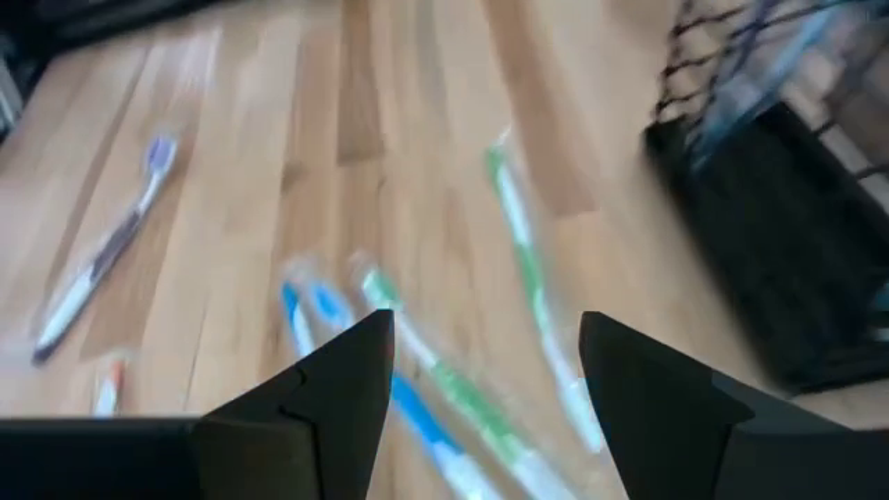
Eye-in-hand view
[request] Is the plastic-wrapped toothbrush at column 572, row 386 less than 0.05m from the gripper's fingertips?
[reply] no
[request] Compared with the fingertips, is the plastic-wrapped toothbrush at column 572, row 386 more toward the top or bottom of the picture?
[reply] bottom
